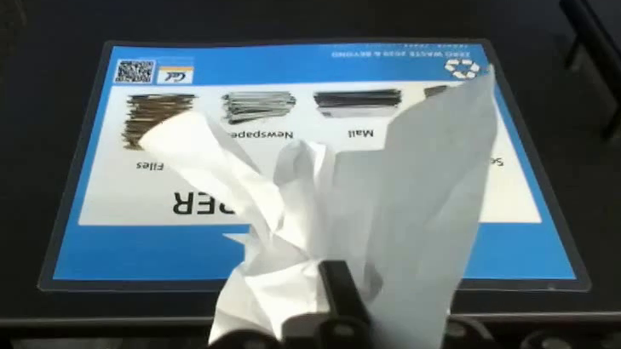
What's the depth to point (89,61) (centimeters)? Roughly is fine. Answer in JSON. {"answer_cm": 46}
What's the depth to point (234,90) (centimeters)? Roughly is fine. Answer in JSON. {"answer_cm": 44}
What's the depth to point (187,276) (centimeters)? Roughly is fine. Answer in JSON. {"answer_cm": 33}
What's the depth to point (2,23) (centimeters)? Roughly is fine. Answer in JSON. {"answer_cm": 91}
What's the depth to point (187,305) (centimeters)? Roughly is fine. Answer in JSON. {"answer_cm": 32}
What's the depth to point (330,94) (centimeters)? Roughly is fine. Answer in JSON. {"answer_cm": 44}
